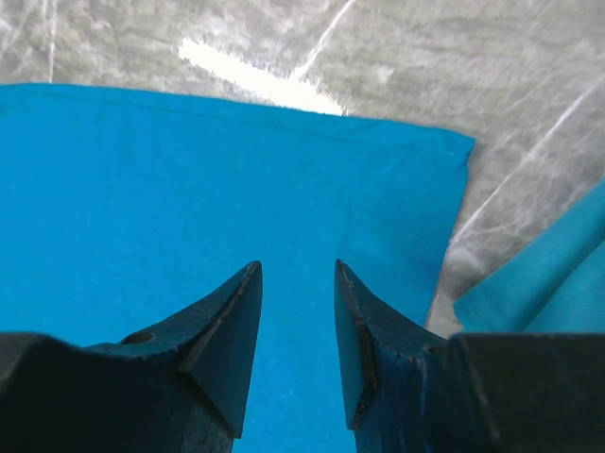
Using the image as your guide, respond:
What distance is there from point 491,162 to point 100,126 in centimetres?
23.2

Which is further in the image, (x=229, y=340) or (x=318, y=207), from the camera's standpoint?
(x=318, y=207)

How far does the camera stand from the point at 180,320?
8.8cm

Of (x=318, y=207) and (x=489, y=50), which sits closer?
(x=489, y=50)

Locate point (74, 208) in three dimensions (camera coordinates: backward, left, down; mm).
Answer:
(-256, 164, -11)

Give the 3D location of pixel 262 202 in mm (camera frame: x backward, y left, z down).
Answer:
(-214, 27, -13)

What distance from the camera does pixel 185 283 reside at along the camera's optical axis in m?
0.24

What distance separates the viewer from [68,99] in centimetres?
24.1

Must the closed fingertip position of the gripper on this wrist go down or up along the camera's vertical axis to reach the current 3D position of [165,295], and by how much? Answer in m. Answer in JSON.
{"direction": "down", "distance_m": 0.028}

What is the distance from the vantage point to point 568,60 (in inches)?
6.26

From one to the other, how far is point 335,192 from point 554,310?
0.376ft

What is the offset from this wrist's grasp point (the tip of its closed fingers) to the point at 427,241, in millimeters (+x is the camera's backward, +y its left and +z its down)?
(-42, -66, -10)

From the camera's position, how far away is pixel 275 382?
0.762ft

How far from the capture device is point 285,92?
0.650 ft

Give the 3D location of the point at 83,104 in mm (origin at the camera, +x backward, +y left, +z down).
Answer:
(-238, 146, -78)

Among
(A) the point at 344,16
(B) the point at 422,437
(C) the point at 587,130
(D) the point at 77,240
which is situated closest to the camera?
(B) the point at 422,437

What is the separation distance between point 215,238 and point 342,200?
82mm

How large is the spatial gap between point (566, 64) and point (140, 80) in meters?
0.22

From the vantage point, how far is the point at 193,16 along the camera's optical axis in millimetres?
205

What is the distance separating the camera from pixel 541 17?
15.9 centimetres

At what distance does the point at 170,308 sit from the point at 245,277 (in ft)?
0.47

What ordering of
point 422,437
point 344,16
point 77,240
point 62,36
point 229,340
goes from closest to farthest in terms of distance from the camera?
1. point 422,437
2. point 229,340
3. point 344,16
4. point 62,36
5. point 77,240

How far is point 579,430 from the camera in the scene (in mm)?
29

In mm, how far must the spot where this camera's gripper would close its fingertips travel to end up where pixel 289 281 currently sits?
67

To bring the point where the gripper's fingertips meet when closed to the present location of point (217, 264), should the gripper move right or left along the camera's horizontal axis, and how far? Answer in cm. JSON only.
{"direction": "left", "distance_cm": 5.1}

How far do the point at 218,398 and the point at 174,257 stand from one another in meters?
0.17
